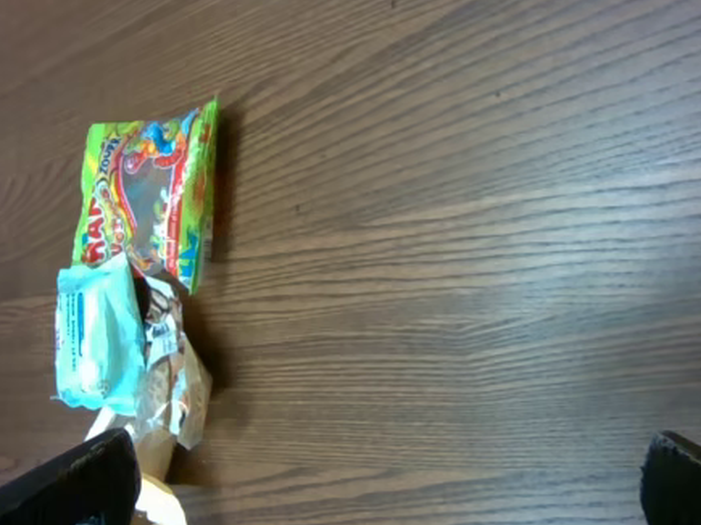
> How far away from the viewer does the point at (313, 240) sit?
approximately 37.1 cm
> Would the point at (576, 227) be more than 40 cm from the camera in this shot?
nope
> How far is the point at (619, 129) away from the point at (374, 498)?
approximately 27.5 cm
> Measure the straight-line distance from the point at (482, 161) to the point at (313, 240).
approximately 13.0 cm
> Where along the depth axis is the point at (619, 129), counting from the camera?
approximately 27.1 cm
